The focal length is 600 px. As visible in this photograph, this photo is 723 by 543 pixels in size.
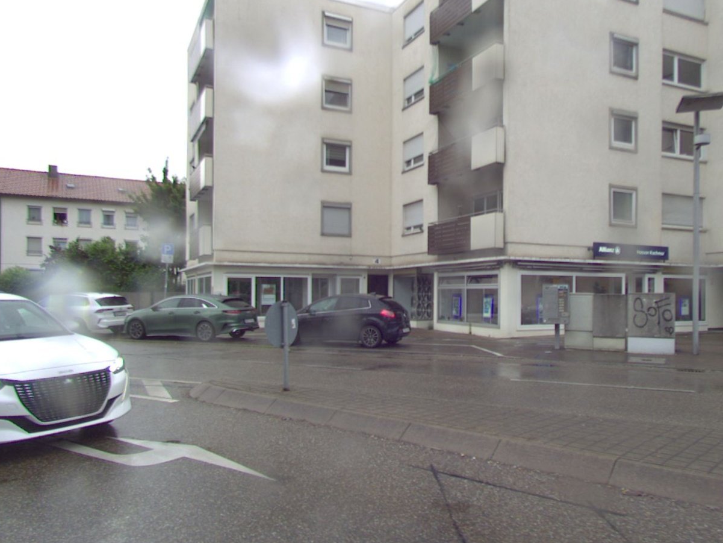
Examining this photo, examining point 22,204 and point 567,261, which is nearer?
point 567,261

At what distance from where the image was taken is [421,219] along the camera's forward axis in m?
25.5

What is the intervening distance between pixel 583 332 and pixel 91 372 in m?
12.8

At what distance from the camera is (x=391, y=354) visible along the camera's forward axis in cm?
1578

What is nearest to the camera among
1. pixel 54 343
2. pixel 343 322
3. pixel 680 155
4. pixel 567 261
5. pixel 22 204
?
pixel 54 343

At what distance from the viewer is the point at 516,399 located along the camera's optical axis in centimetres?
1941

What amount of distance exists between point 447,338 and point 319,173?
9.94 meters

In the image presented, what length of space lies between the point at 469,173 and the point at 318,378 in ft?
43.1

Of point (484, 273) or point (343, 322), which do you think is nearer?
point (343, 322)

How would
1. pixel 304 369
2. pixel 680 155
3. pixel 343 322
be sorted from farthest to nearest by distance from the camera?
1. pixel 680 155
2. pixel 343 322
3. pixel 304 369

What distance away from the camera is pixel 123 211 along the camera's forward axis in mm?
56848

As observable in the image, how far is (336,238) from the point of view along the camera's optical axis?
2701 cm

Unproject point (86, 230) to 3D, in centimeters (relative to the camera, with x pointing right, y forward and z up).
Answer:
(-2432, 5553, 349)

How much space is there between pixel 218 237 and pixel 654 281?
17.4m

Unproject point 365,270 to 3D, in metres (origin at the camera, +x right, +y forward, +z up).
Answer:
(0.20, 27.18, 0.04)

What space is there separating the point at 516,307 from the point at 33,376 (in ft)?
53.6

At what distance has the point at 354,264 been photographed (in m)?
27.4

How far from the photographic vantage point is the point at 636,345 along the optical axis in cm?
1474

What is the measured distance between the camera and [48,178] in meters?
58.0

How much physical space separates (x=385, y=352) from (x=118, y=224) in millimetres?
46904

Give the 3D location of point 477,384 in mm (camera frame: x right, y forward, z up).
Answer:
(1960, 9929, -1839)

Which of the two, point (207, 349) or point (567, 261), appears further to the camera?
point (567, 261)

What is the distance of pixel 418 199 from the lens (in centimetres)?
2563
